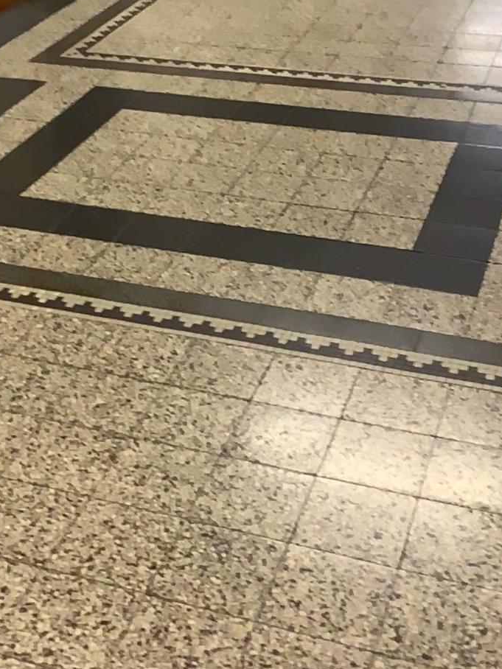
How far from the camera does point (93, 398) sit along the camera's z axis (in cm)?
262

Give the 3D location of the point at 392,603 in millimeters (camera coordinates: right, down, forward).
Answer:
(240, 456, 2108)

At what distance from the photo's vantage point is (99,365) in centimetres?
274

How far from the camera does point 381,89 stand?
4.29m

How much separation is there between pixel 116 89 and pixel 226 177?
905 millimetres

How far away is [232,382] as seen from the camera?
269 centimetres

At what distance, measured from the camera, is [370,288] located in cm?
305

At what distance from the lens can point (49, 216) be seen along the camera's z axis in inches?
134

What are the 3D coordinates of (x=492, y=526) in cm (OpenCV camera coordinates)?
(45, 35, 228)

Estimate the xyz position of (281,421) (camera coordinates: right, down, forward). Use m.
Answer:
(0.06, 0.18, 2.56)

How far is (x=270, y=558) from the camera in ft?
7.21

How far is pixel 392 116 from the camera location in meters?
4.07

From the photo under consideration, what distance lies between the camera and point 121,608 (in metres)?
2.09
